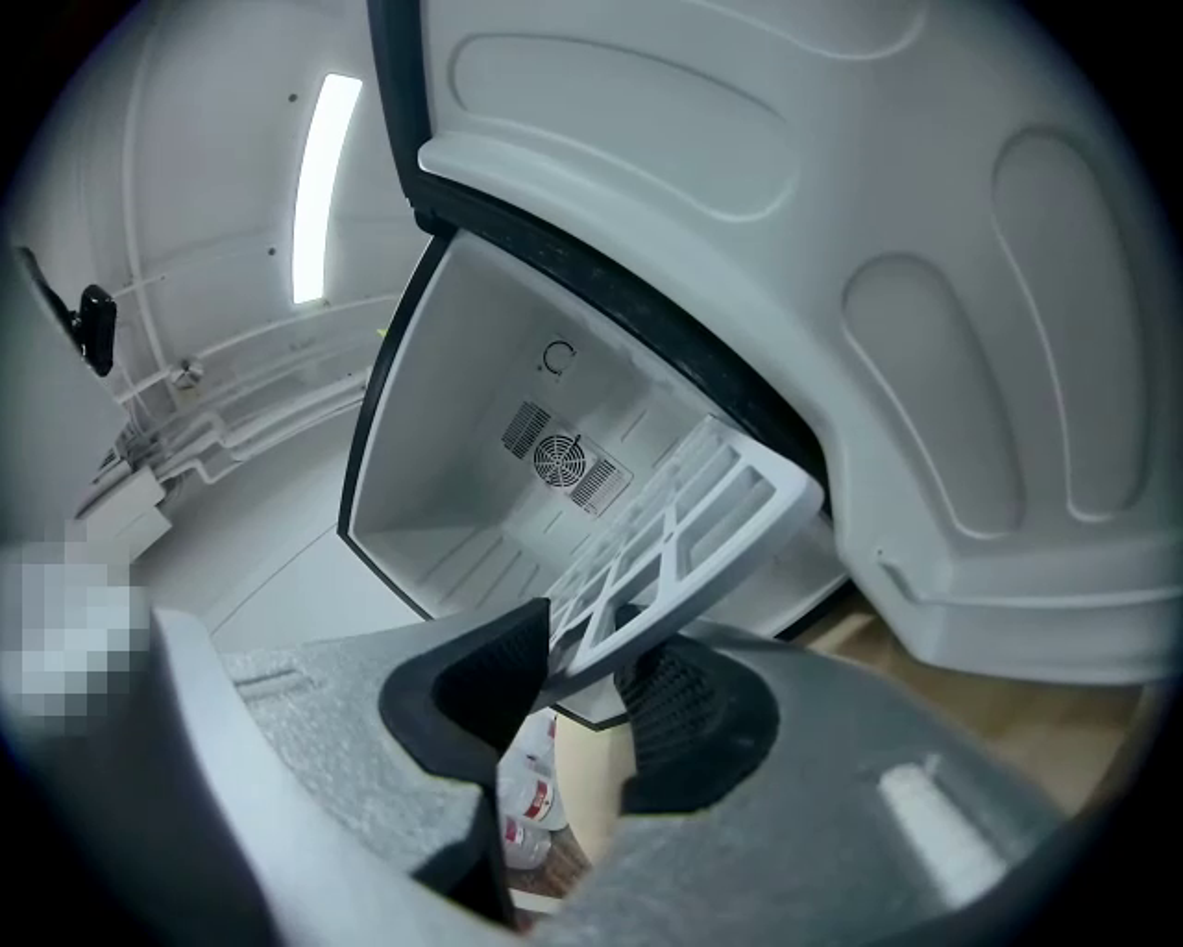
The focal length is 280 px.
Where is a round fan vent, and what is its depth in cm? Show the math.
Location: (557, 457)
Endpoints: (551, 436), (568, 487)
Apparent size = √((568 - 551)² + (487 - 436)²) = 54 px
Real size ≈ 8.1 cm
Distance from the camera = focal length × real size / apparent size = 280 × 8.1 / 54 = 42.0 cm
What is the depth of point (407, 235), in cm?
192.2
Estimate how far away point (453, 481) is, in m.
0.45
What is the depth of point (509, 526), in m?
0.46
